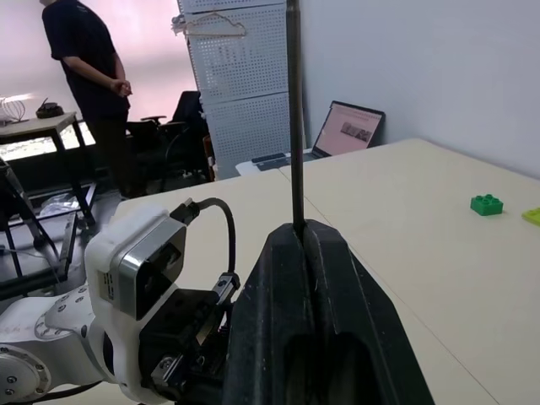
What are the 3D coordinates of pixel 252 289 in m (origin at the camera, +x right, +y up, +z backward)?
(-0.003, -0.018, -0.070)

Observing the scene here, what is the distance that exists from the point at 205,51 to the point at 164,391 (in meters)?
1.443

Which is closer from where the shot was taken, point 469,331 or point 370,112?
point 469,331

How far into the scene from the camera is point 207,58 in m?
1.398

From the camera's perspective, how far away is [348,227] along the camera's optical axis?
1.710ft

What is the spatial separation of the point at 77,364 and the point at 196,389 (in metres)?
0.099

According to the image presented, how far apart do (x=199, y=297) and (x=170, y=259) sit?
0.034m

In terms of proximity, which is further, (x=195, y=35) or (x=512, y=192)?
(x=195, y=35)

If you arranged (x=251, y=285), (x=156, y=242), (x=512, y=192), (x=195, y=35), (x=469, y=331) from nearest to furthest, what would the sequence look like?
(x=251, y=285)
(x=156, y=242)
(x=469, y=331)
(x=512, y=192)
(x=195, y=35)

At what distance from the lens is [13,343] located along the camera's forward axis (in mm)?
210

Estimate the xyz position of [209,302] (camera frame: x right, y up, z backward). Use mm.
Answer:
(-33, -56, -191)

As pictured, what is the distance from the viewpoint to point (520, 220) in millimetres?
471

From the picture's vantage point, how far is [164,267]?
17.4 cm

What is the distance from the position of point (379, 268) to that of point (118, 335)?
0.333m

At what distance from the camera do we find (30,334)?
0.212 m

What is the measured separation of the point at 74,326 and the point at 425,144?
812mm

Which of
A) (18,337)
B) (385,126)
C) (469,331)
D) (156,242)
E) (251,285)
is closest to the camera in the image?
(251,285)

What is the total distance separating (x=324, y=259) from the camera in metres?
0.073

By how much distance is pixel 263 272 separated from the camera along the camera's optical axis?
73 millimetres

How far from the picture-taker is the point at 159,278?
0.174m

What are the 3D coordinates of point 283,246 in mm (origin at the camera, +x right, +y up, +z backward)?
(4, -10, -79)

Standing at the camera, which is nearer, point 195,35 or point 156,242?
point 156,242

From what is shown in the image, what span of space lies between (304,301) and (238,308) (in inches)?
0.54
